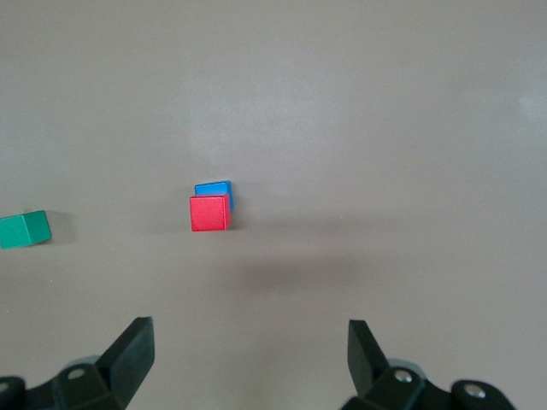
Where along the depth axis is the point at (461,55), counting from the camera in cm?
53.0 centimetres

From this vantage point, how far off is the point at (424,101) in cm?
53.9 centimetres

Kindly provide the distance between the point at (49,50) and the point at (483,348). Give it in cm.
90.1 centimetres

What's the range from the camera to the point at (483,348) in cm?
59.3 centimetres

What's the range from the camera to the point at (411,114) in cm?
54.2 centimetres

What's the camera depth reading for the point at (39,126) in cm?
54.3 centimetres

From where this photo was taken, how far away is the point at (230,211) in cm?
54.2 centimetres

